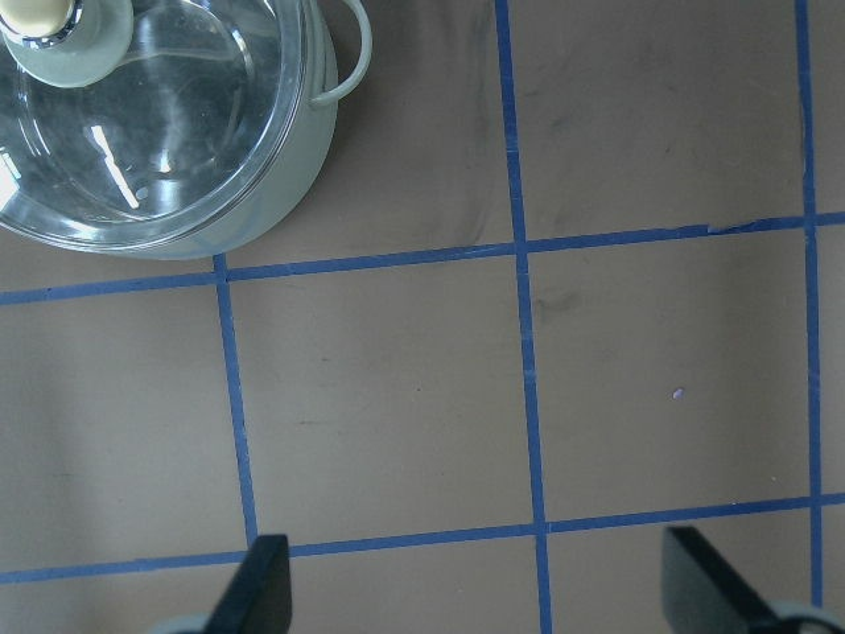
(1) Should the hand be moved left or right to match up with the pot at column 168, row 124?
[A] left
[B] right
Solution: [A] left
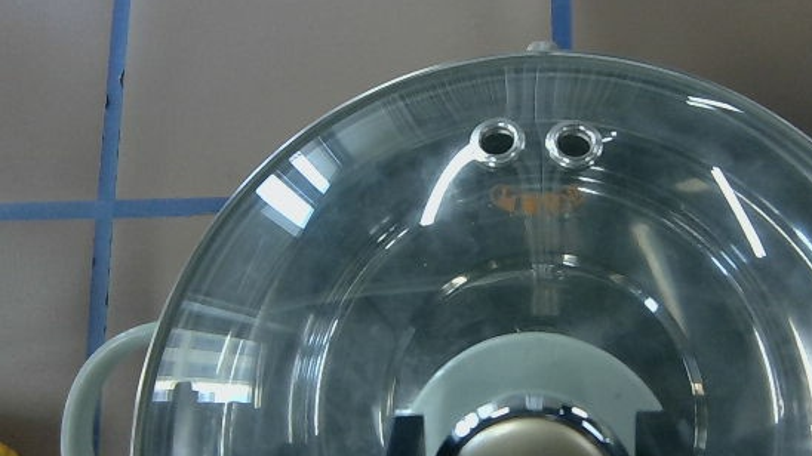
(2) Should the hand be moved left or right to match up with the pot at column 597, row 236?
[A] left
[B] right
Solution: [B] right
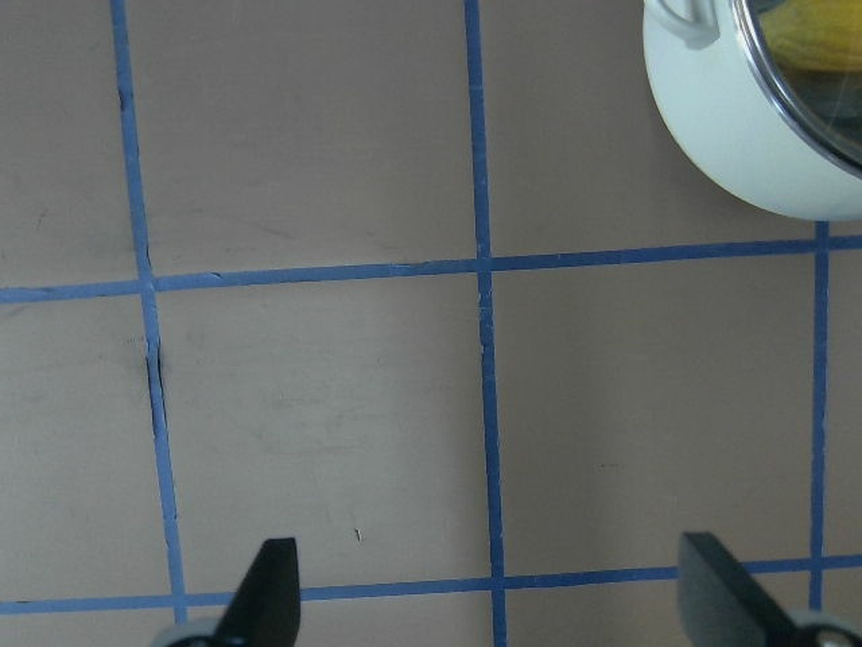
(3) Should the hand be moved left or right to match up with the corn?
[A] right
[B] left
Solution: [A] right
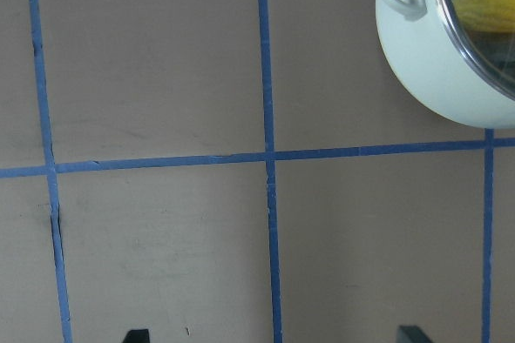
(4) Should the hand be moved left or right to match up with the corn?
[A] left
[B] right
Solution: [B] right
